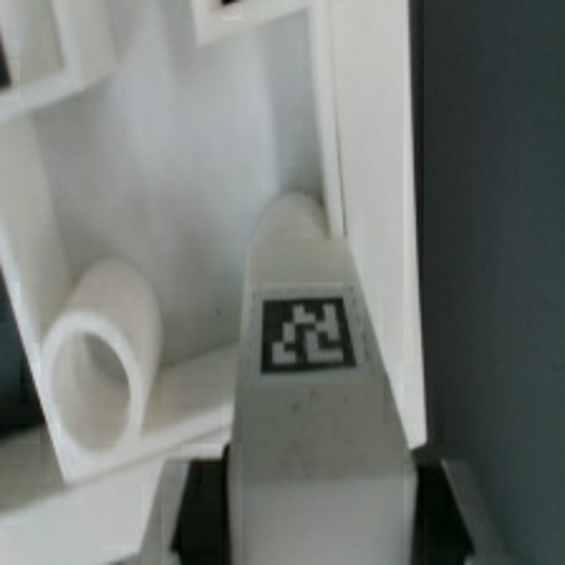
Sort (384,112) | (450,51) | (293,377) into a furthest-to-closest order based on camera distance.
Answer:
1. (450,51)
2. (384,112)
3. (293,377)

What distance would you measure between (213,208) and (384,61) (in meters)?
0.067

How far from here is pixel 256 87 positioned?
137mm

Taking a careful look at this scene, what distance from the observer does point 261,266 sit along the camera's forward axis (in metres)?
0.098

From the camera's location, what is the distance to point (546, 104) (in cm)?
14.3

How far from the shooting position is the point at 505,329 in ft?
0.533

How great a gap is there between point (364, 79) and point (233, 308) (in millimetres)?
71

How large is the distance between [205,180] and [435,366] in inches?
3.99

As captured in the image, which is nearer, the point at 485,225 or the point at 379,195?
the point at 379,195

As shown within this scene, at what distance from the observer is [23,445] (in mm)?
158

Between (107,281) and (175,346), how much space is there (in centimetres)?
2.9

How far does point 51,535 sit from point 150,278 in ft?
0.199

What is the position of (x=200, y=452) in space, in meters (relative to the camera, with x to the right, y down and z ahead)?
(-0.030, 0.034, 0.138)

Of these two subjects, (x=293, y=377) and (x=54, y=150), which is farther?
(x=54, y=150)

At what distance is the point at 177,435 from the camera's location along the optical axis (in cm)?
13.7

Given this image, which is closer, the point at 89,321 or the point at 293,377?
the point at 293,377

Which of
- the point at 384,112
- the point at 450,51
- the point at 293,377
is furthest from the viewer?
the point at 450,51

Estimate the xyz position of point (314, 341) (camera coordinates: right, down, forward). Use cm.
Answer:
(0.6, 0.7, 8.2)

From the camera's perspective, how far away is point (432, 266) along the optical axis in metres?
0.155

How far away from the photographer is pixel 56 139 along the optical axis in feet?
0.452

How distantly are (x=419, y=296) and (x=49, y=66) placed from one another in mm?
135

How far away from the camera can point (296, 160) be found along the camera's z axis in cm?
14.2

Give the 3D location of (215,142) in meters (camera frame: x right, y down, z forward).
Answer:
(-0.025, -0.027, 0.140)
